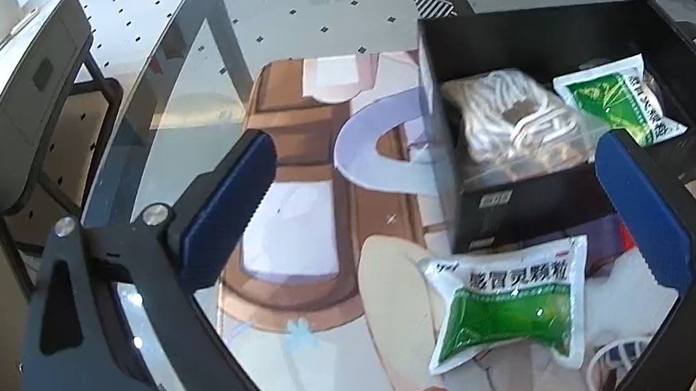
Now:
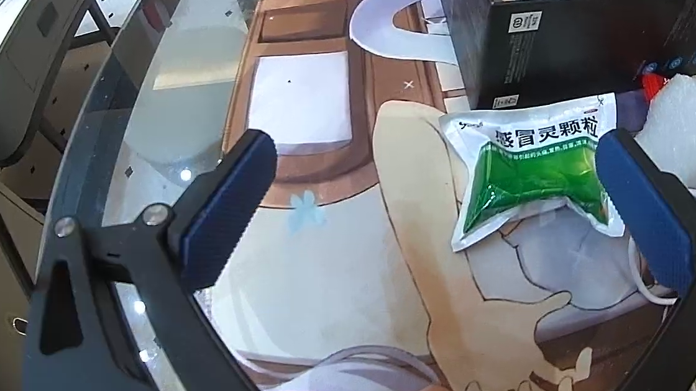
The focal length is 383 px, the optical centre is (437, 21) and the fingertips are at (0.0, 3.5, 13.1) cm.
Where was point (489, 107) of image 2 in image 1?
[465, 250]
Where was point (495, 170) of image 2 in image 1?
[468, 314]
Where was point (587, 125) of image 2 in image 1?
[557, 269]
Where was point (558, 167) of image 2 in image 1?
[526, 312]
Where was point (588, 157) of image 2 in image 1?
[554, 301]
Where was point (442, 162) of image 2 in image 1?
[422, 295]
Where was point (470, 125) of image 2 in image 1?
[447, 267]
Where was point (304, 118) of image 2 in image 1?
[294, 249]
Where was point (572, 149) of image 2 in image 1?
[539, 295]
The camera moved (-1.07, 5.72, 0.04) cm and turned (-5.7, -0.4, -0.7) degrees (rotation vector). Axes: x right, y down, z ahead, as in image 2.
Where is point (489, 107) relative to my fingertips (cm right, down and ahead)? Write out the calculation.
In image 1: (465, 250)
Lens distortion: too large to triangulate
Depth by eye ≈ 18.2 cm
Right of the camera = (x − centre x) × depth ÷ focal length = (489 − 437) × 18.2 ÷ 383 = 2.5 cm
Down from the camera = (y − centre y) × depth ÷ focal length = (107 − 21) × 18.2 ÷ 383 = 4.1 cm
From the fingertips = (right, down, depth) − fingertips = (2.5, 4.1, 18.2) − (0.0, 3.5, 13.1) = (2.5, 0.6, 5.1) cm
Would the fingertips close on that exact spot? no
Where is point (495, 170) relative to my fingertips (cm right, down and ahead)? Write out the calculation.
In image 1: (468, 314)
Lens distortion: too large to triangulate
Depth by eye ≈ 14.6 cm
Right of the camera ≈ 2.4 cm
Down from the camera ≈ 6.1 cm
From the fingertips = (right, down, depth) − fingertips = (2.4, 6.1, 14.6) − (0.0, 3.5, 13.1) = (2.4, 2.6, 1.5) cm
Would the fingertips close on that exact spot? no
